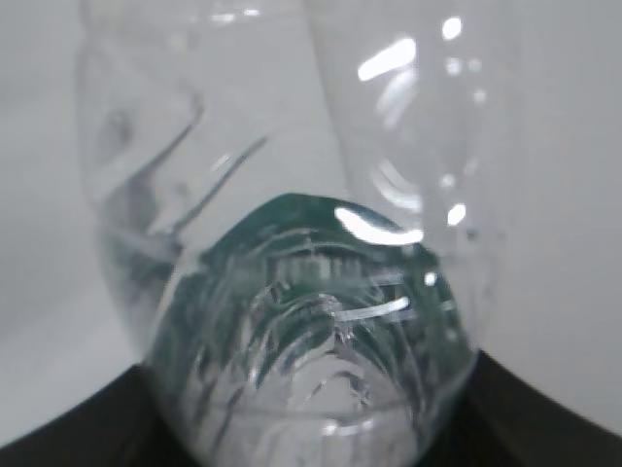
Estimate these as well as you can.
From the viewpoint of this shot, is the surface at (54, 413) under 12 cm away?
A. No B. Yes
A. No
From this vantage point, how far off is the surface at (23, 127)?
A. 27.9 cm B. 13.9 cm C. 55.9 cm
A. 27.9 cm
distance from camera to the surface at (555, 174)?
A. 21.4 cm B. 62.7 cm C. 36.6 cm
C. 36.6 cm
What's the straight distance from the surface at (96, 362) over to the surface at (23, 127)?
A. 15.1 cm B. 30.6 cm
A. 15.1 cm
